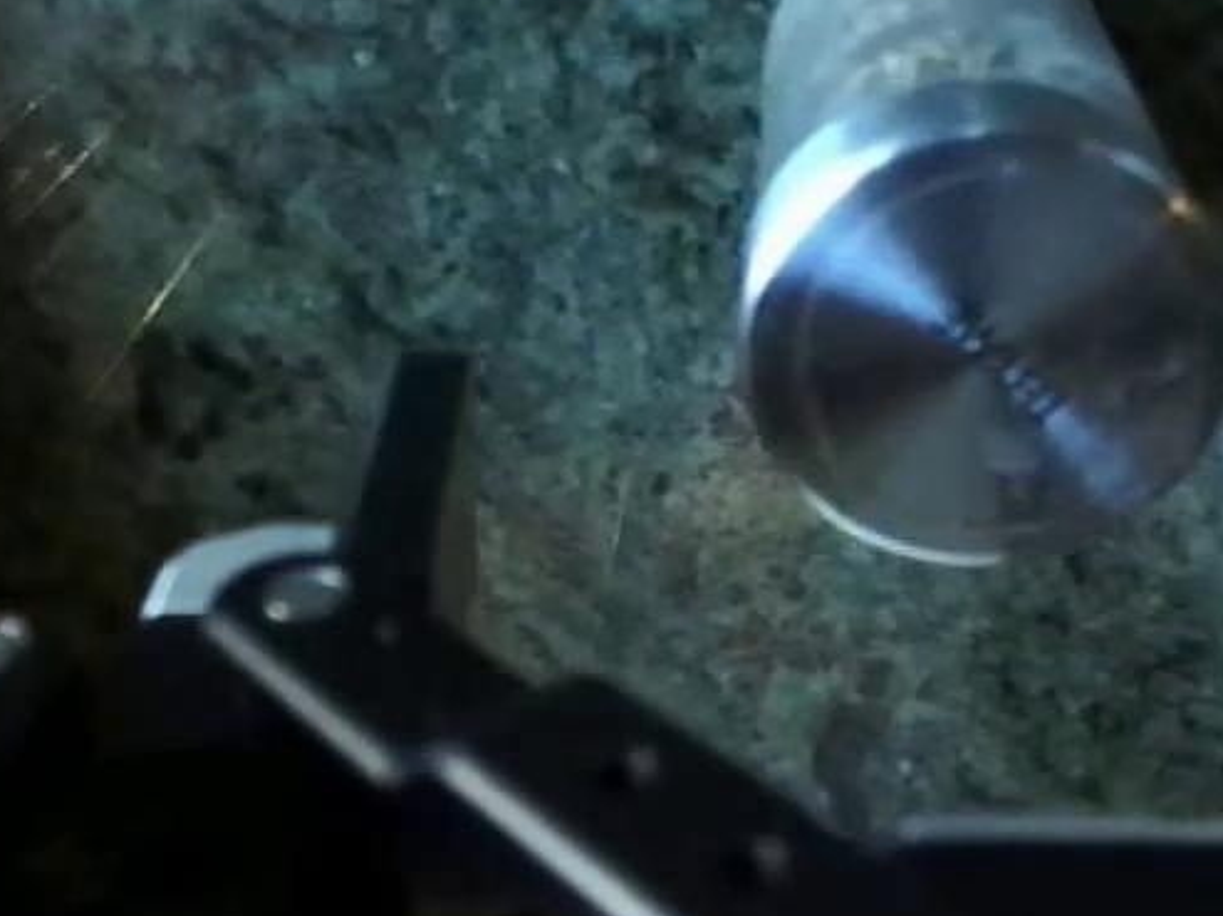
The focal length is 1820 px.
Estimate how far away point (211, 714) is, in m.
0.112
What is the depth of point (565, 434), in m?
0.272
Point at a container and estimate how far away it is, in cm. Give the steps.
Position in the image: (989, 313)
Edge pixels: (744, 352), (1154, 132)
Size in the image = √((1154 − 744)² + (352 − 132)²) = 465 px
Actual size ≈ 4.1 cm
Distance = focal length × actual size / size in the image = 1820 × 4.1 / 465 = 16.0 cm
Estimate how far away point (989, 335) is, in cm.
16.0
